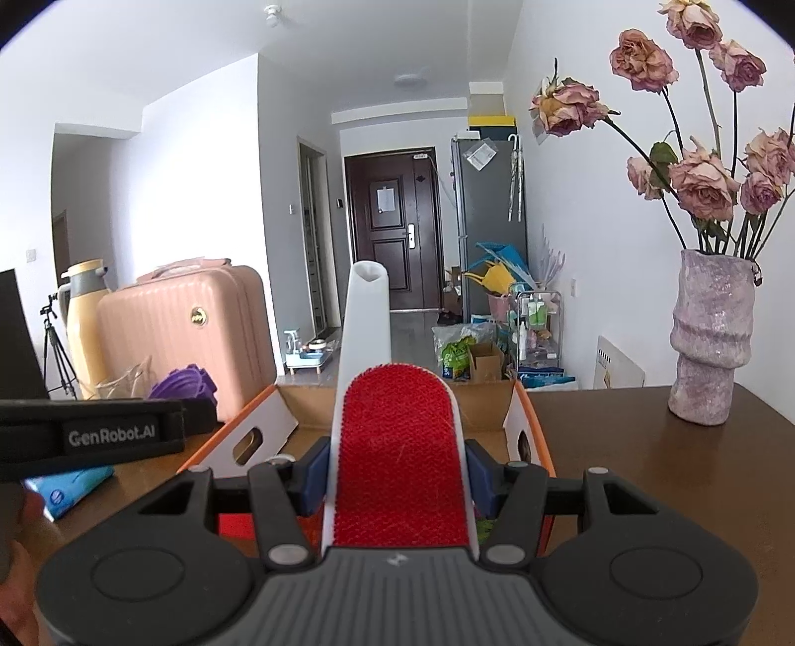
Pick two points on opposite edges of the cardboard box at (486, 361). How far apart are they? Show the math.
Actual size ≈ 20.8 cm
Opposite edges: (469, 363), (503, 361)
Size in pixels = √((503 − 469)² + (363 − 361)²) = 34 px
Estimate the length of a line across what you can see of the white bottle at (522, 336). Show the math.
Actual size ≈ 22.1 cm
Opposite edges: (521, 361), (523, 321)
Size in pixels = √((523 − 521)² + (361 − 321)²) = 40 px
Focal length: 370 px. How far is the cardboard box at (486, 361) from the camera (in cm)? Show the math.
Distance from the camera = focal length × actual size / size in pixels = 370 × 20.8 / 34 = 226.4 cm
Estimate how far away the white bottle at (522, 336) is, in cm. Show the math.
Distance from the camera = focal length × actual size / size in pixels = 370 × 22.1 / 40 = 204.4 cm
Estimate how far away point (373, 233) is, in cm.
462.3
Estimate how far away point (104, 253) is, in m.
2.803
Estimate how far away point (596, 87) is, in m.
0.961
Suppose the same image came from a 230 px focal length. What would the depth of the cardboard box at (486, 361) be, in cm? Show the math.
Distance from the camera = focal length × actual size / size in pixels = 230 × 20.8 / 34 = 140.7 cm
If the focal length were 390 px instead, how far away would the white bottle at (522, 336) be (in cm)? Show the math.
Distance from the camera = focal length × actual size / size in pixels = 390 × 22.1 / 40 = 215.5 cm
